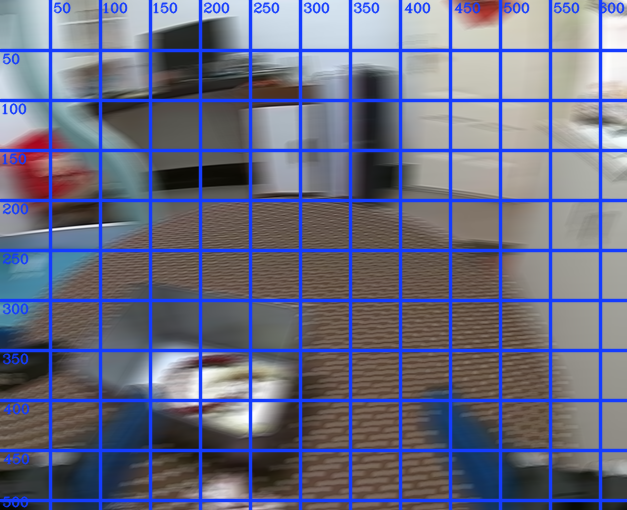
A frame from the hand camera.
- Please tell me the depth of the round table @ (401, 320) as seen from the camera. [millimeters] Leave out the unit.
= 290
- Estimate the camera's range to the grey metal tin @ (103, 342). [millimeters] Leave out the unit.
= 202
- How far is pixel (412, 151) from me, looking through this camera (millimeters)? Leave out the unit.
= 2004
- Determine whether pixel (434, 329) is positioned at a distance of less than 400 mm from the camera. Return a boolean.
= true
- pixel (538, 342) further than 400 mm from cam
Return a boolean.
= false
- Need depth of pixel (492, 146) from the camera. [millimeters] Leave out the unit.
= 1877
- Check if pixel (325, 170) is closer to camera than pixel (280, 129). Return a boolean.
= false
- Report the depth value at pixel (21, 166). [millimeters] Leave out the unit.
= 1178
